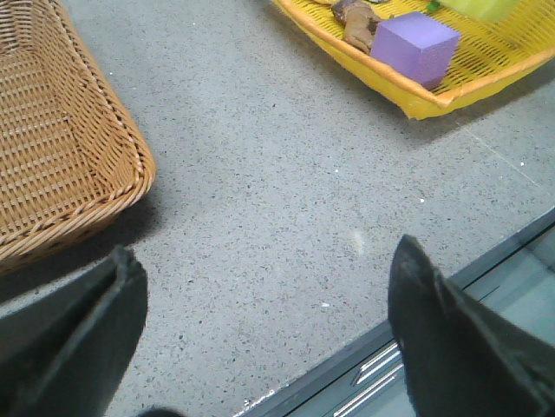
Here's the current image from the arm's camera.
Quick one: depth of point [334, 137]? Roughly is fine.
0.43 m.

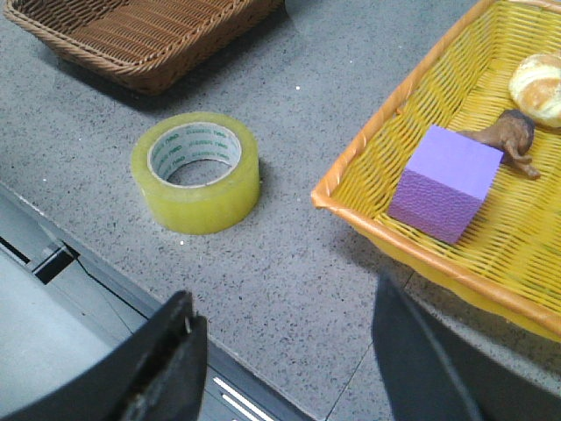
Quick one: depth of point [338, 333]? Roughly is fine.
0.32 m.

